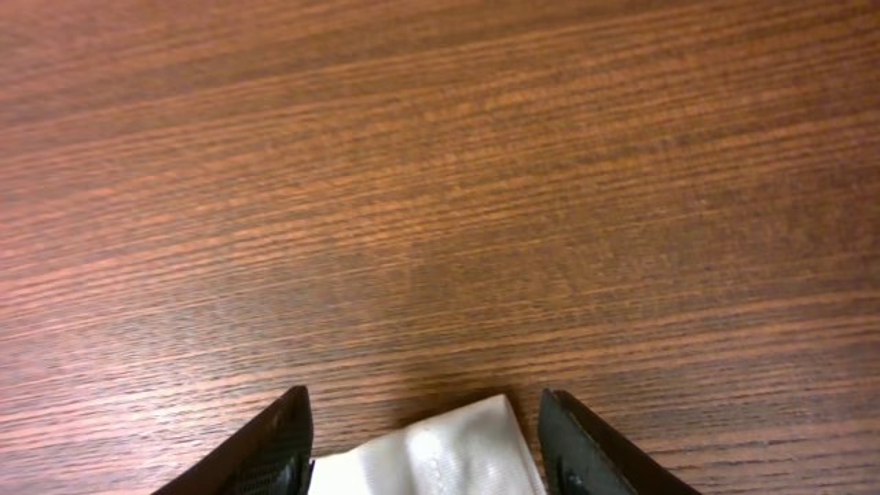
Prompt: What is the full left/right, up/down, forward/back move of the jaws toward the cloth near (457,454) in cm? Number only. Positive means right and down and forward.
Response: (0.5, 2.1, 0.7)

